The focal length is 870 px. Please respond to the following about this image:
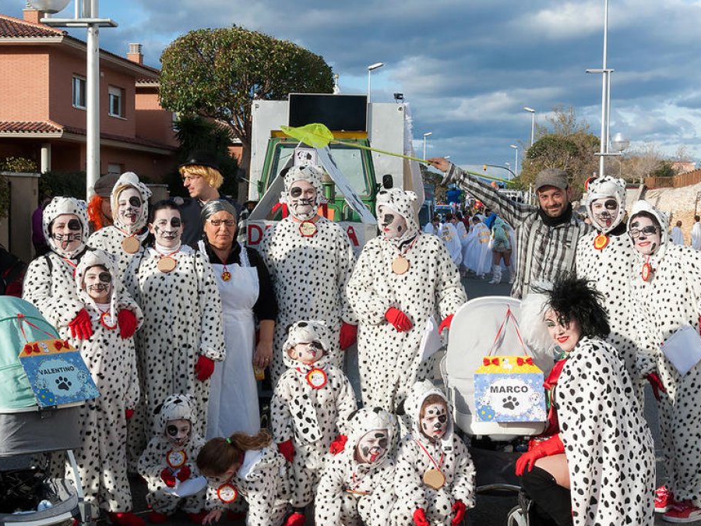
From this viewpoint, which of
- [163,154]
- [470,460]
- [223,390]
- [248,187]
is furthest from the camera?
[163,154]

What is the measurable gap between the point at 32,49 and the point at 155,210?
26.3 meters

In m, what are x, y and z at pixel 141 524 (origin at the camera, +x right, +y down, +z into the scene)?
(-1.22, 1.52, 5.07)

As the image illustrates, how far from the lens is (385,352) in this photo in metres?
5.74

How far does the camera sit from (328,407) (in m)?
5.40

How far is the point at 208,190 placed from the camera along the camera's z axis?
259 inches

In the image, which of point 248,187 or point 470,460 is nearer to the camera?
point 470,460

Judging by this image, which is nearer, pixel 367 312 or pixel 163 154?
pixel 367 312

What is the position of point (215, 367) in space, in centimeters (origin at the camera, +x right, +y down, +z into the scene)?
(-91, 70, 584)

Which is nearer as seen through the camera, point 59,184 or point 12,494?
point 12,494

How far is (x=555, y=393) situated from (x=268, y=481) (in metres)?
1.93

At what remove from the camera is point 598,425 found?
13.2 feet

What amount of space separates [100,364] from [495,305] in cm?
237

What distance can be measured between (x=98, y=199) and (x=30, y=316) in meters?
2.92

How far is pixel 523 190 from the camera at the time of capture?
147 ft

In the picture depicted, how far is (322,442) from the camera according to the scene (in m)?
5.41

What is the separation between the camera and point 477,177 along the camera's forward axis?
6.98 meters

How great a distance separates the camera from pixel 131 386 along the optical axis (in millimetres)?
5223

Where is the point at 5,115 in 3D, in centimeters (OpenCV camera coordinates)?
(-1182, -505, 2970)

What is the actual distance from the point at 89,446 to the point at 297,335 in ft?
4.51

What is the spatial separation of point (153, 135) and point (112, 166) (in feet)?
25.4

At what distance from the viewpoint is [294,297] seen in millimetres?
6081

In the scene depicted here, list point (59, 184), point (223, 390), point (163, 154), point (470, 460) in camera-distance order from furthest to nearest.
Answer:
point (163, 154) > point (59, 184) > point (223, 390) > point (470, 460)
